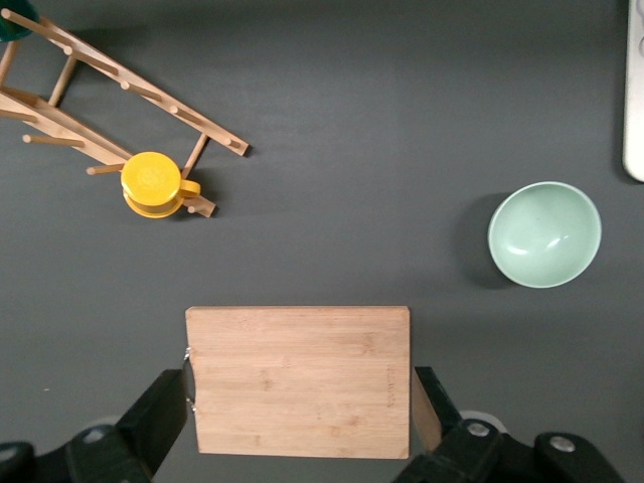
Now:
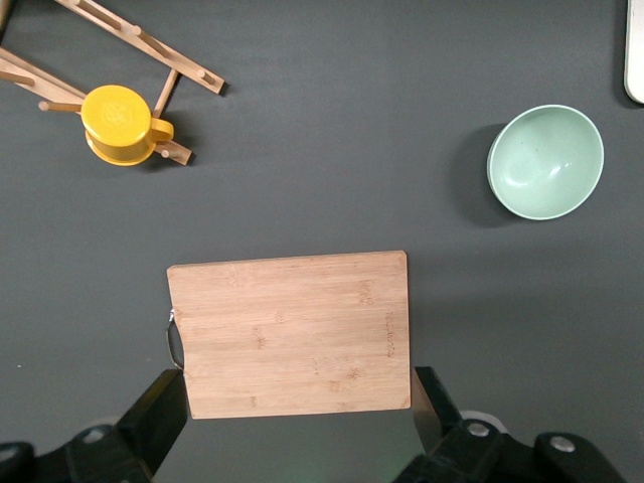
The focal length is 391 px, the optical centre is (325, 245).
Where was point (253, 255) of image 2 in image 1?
[265, 302]
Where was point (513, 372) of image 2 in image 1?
[512, 431]
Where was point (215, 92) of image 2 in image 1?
[240, 154]
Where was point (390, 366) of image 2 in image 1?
[390, 416]
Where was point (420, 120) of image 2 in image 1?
[426, 186]
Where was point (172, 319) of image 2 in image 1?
[187, 357]
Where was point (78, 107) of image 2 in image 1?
[120, 166]
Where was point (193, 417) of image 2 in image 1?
[200, 450]
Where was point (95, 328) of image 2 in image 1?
[116, 359]
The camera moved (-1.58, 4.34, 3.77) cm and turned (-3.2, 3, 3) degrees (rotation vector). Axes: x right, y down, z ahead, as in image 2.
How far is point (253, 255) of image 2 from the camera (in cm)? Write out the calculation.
Same point in image 1: (265, 302)
Lens distortion: small
Without the rotation = (265, 302) rotated by (3.2, -3, -3) degrees = (247, 284)
Shift in y = 284 − 255 = 29 px
Pixels from centre = 284 − 245 = 39 px
Depth = (focal length × move down − pixels from centre × move ahead) ÷ shift = (391 × 4.34 − 39 × 3.77) ÷ 29 = (1696.94 − 147.03) ÷ 29 = 1549.91 ÷ 29 = 53.4 cm
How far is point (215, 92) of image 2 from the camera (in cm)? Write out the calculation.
Same point in image 1: (240, 154)
Lens distortion: small
Without the rotation = (240, 154) rotated by (3.2, -3, -3) degrees = (211, 135)
Shift in y = 135 − 92 = 43 px
Pixels from centre = 135 − 245 = -110 px
Depth = (focal length × move down − pixels from centre × move ahead) ÷ shift = (391 × 4.34 − (-110) × 3.77) ÷ 43 = (1696.94 − (-414.7)) ÷ 43 = 2111.64 ÷ 43 = 49.1 cm
